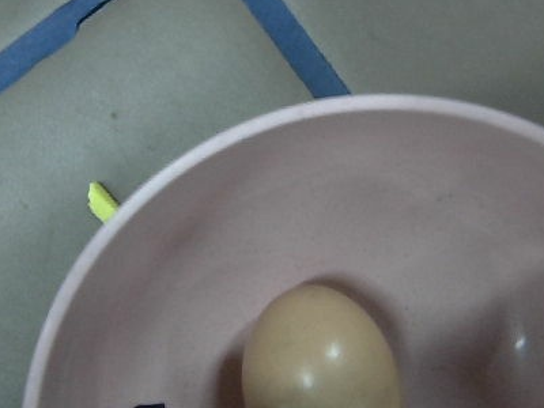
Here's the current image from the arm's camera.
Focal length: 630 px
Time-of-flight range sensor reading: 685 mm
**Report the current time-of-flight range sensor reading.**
The time-of-flight range sensor reads 685 mm.

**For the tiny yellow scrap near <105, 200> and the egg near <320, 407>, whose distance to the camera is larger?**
The tiny yellow scrap, I'd say.

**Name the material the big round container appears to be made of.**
Probably plastic or a similar smooth, hard material

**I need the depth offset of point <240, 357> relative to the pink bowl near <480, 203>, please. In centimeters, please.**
3.0 cm, approximately.

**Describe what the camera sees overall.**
A pale pink bowl holding a smooth, tan egg-shaped object fills much of the view. It sits on a grey-green surface marked with strips of blue tape. A small bright yellow piece pokes out from behind the rim on the left.

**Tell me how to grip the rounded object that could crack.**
Gently, with light, even pressure

